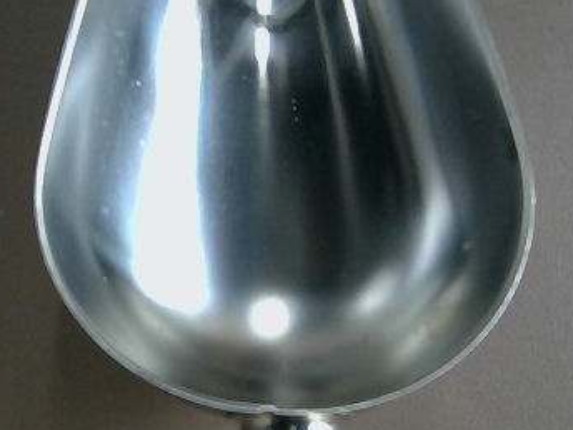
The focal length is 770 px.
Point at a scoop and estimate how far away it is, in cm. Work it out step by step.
Position in the image: (343, 260)
Opposite edges: (59, 290), (513, 290)
Size in pixels = 513 - 59 = 454 px
Real size: about 8.6 cm
Distance from the camera = focal length * real size / size in pixels = 770 * 8.6 / 454 = 14.6 cm
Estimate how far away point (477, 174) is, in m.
0.159
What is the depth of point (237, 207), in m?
0.161
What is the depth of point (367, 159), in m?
0.162
